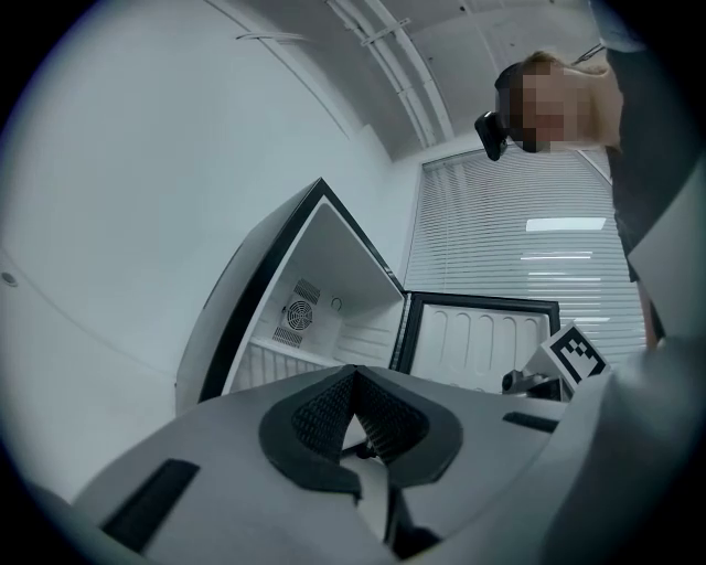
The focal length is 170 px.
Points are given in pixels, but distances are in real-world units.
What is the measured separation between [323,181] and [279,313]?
1.062 feet

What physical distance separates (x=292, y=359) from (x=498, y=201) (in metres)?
1.06

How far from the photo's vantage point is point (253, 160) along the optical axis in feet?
1.46

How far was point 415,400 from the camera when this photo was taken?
64 mm

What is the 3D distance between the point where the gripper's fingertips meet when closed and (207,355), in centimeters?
17.8

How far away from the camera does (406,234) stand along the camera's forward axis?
0.76m

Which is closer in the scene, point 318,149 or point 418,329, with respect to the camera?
point 418,329

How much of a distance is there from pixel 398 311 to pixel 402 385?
0.42m

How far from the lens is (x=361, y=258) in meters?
0.37

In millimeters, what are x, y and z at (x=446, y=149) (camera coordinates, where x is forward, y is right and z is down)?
(1003, 739, -1067)

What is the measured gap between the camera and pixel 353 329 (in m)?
0.54

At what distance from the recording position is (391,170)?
1.23 m

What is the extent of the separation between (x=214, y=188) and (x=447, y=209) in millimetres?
964

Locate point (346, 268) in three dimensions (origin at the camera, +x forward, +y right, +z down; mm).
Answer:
(415, -14, -39)

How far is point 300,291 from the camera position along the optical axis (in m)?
0.46

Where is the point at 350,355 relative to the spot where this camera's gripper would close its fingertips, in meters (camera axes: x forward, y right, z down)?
(0.382, -0.015, 0.169)

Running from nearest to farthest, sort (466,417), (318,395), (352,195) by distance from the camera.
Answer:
(466,417), (318,395), (352,195)

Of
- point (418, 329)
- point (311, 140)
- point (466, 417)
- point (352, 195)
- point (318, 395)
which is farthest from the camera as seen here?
point (352, 195)

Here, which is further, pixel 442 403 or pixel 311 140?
pixel 311 140

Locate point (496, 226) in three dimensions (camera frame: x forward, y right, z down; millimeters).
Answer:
(552, 606, -242)

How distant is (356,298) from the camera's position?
54.6 centimetres

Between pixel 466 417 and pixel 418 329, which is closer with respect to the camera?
pixel 466 417

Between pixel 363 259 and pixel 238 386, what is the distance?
416mm

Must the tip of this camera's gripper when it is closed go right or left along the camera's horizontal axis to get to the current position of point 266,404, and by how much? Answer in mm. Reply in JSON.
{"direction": "left", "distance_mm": 45}

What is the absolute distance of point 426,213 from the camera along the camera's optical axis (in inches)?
31.26

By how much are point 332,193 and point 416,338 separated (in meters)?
0.39

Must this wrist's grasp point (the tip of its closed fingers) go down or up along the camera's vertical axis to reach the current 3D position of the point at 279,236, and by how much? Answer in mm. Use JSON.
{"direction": "up", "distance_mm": 113}
